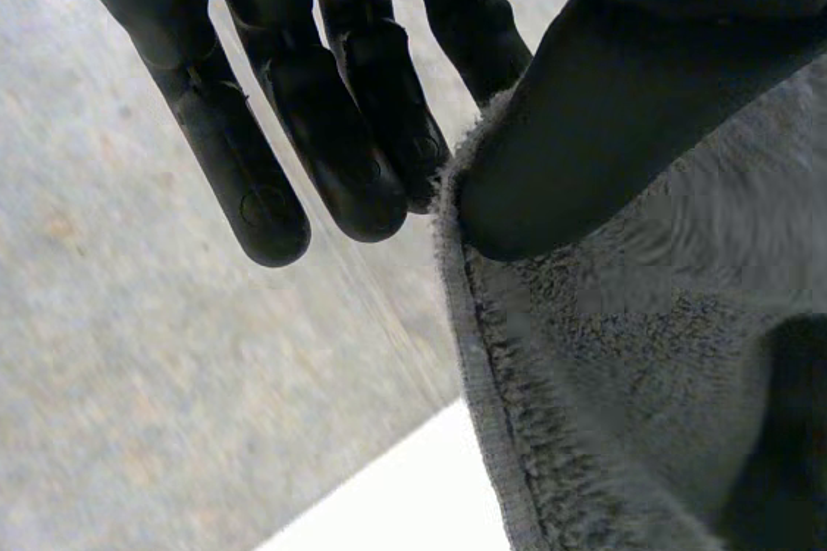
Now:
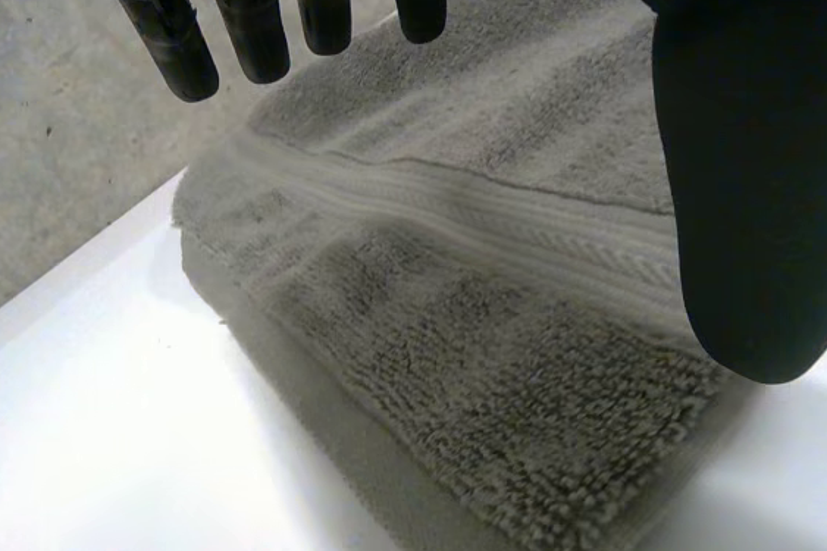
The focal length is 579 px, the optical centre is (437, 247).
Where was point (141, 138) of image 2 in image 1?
[320, 453]
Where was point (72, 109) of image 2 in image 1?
[271, 428]
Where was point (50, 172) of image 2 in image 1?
[245, 483]
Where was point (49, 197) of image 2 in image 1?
[239, 505]
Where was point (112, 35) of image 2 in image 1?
[311, 367]
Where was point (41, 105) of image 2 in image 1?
[249, 425]
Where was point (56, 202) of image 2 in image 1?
[244, 509]
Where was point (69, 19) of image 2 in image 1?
[282, 356]
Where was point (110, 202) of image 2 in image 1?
[286, 510]
